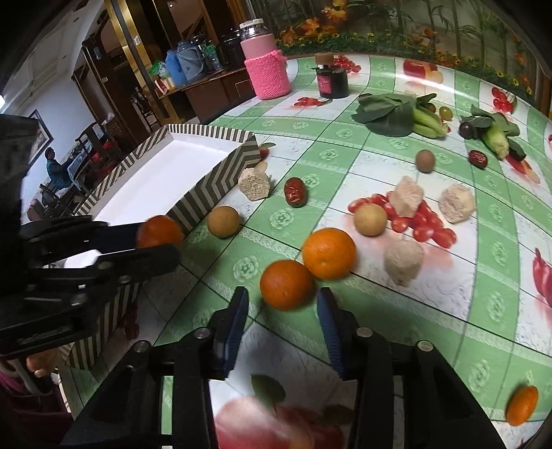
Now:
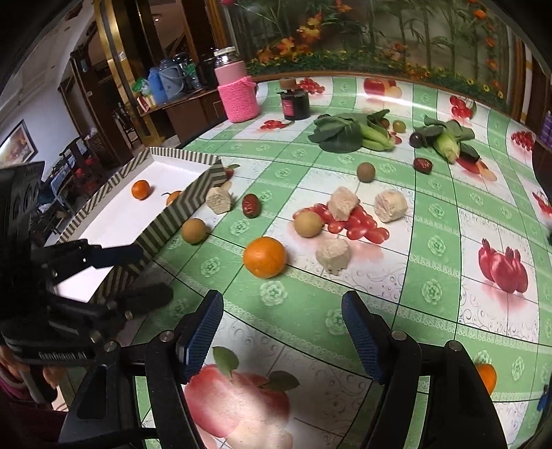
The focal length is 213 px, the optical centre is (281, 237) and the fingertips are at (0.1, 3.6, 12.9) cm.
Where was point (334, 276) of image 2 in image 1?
[402, 287]
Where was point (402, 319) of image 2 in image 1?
[469, 339]
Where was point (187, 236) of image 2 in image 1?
[214, 228]
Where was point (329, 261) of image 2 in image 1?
[402, 269]
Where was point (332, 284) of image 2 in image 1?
[400, 297]
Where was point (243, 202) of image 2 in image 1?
[286, 187]
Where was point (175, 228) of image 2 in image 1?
[198, 217]
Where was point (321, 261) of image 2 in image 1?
[391, 268]
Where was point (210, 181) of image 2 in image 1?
[242, 161]
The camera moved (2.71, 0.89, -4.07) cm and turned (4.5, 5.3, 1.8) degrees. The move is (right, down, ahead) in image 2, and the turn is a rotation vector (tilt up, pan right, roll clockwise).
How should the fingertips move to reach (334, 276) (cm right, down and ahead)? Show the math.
Match in image 1: (402, 287)
Lens distortion: too large to triangulate
Estimated depth: about 16.7 cm
Right of the camera: about 4.3 cm
Down from the camera: about 3.1 cm
From the fingertips = (right, down, depth) - fingertips = (4.3, 3.1, 16.7) - (0.1, 3.6, 12.9) = (4.2, -0.5, 3.8) cm
Between the fingers? no
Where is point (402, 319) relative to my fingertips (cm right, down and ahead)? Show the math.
Match in image 1: (469, 339)
Lens distortion: too large to triangulate
Estimated depth: about 13.3 cm
Right of the camera: about 9.1 cm
Down from the camera: about 6.1 cm
From the fingertips = (right, down, depth) - fingertips = (9.1, 6.1, 13.3) - (0.1, 3.6, 12.9) = (9.0, 2.5, 0.4) cm
Between the fingers? no
